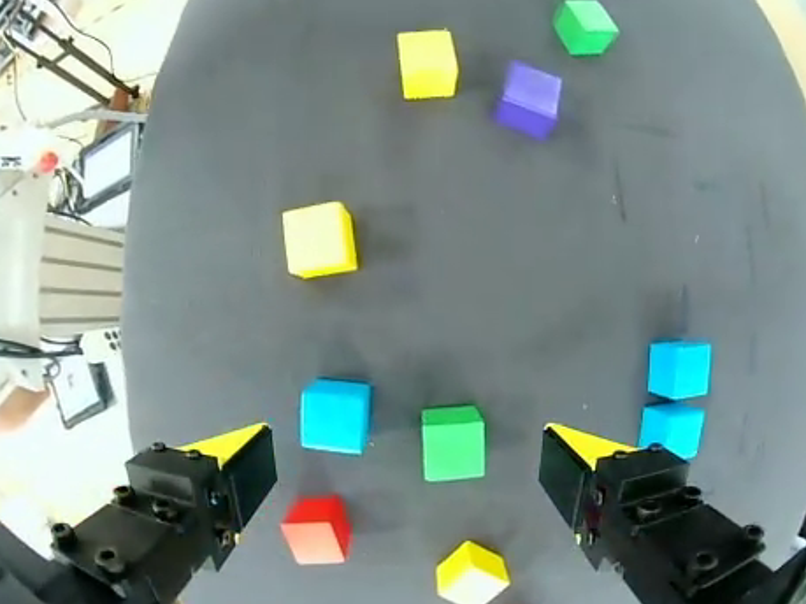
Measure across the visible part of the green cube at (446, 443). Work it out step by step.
Real size ≈ 2.8 cm
Endpoints: (424, 445), (484, 442)
Size in pixels = √((484 - 424)² + (445 - 442)²) = 60 px
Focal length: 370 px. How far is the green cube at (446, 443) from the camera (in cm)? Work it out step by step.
Depth = focal length · real size / size in pixels = 370 · 2.8 / 60 = 17.3 cm
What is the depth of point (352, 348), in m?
0.196
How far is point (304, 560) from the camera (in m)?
0.162
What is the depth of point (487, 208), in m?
0.197
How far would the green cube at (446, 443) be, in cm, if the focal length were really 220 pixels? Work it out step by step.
Depth = focal length · real size / size in pixels = 220 · 2.8 / 60 = 10.3 cm
